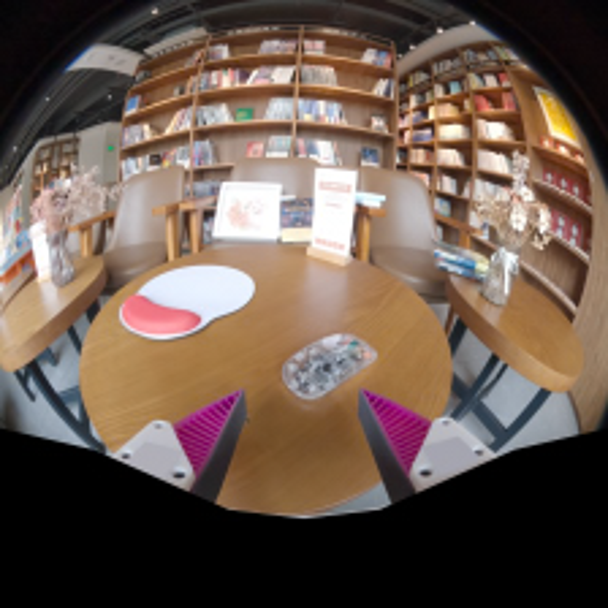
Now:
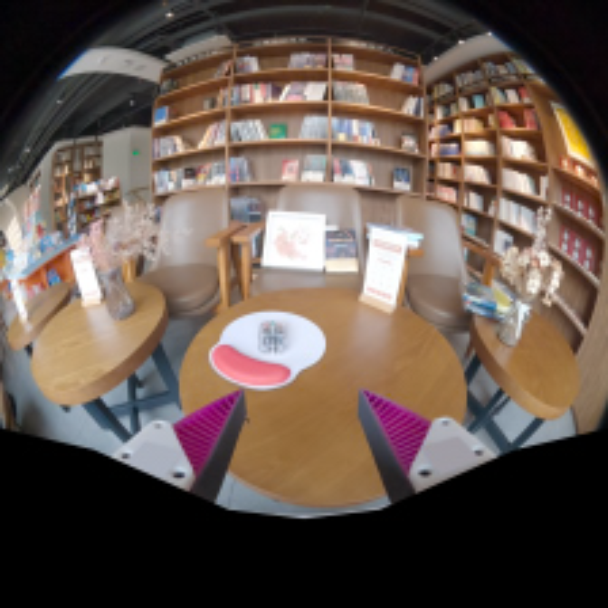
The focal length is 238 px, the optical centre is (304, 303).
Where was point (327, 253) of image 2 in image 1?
[282, 223]
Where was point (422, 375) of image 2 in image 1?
[383, 328]
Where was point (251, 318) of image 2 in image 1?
[179, 272]
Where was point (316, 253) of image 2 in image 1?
[270, 223]
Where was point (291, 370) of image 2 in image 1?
[202, 318]
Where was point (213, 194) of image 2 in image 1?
[170, 171]
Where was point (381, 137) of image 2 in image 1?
[348, 117]
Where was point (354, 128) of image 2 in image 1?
[320, 109]
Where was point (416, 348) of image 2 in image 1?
[375, 299]
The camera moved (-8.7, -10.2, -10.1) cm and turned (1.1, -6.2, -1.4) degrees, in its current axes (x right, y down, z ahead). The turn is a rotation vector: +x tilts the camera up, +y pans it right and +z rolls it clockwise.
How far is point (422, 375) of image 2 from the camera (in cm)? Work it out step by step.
In image 1: (383, 328)
Lens distortion: too large to triangulate
Depth ≈ 43.0 cm
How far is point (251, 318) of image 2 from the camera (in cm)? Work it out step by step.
In image 1: (179, 272)
Lens distortion: too large to triangulate
Depth ≈ 59.1 cm
